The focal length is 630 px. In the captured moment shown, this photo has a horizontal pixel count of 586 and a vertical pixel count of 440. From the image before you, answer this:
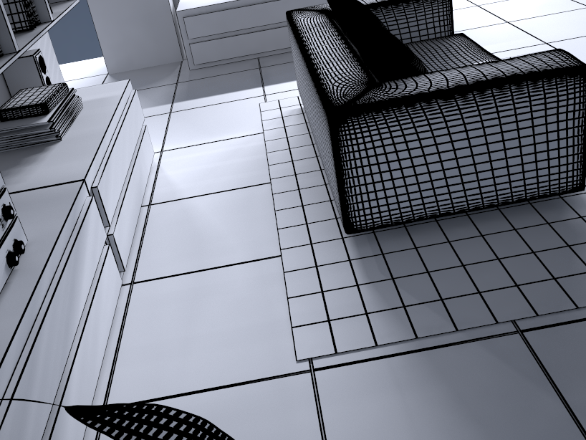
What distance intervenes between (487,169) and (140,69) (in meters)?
3.45

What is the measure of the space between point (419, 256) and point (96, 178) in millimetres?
1176

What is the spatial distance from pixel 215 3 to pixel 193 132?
1368 millimetres

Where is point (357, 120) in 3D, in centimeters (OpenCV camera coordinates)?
(21, -33, 206)

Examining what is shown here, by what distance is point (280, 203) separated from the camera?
270cm

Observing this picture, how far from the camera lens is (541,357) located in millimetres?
1756

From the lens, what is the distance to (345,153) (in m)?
2.12

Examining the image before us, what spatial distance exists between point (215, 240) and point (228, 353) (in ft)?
2.18

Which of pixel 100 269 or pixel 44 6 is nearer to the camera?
pixel 100 269

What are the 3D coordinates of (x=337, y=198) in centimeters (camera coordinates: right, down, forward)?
(16, -8, 229)

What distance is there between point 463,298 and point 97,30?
382 cm

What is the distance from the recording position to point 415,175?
2186 mm

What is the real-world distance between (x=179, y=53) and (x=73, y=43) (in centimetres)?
1174

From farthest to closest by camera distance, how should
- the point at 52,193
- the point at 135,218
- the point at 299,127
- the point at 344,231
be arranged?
1. the point at 299,127
2. the point at 135,218
3. the point at 344,231
4. the point at 52,193

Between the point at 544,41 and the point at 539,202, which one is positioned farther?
the point at 544,41

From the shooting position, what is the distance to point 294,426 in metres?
1.69

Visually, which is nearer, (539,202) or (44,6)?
(539,202)

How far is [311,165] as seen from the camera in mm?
2964

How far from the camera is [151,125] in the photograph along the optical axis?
12.4ft

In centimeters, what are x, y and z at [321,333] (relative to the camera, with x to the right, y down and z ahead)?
(9, 34, 197)

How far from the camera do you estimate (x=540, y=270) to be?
206cm

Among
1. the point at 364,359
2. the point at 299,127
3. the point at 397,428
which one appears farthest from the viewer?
the point at 299,127

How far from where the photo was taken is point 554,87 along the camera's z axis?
207 centimetres
